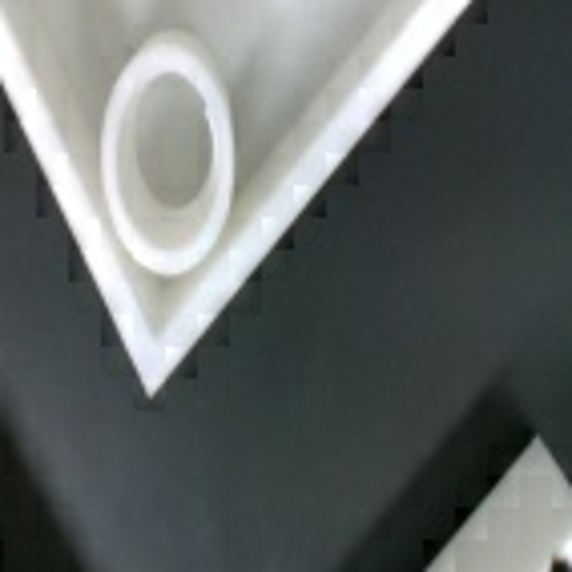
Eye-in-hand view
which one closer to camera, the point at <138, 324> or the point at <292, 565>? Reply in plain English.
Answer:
The point at <138, 324> sits closer.
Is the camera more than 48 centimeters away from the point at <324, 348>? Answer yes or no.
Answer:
no
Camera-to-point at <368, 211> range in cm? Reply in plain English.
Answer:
Approximately 20.4 centimeters.
